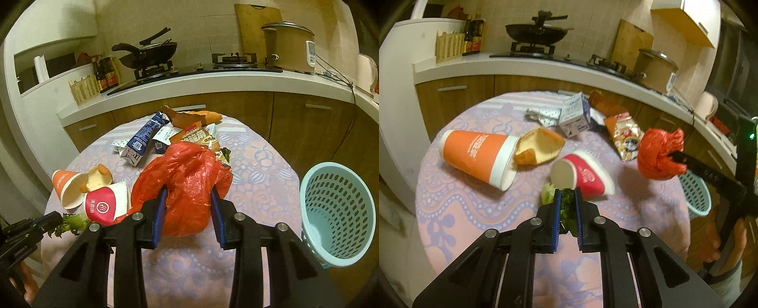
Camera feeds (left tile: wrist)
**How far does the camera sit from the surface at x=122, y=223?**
6.7 centimeters

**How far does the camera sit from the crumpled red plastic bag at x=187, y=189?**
10.3 centimeters

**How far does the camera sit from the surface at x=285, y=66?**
44.4 centimeters

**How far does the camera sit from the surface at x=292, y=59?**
39.5 centimeters

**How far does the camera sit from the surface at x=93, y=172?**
26.0 centimeters

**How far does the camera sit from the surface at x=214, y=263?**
13.5 centimeters

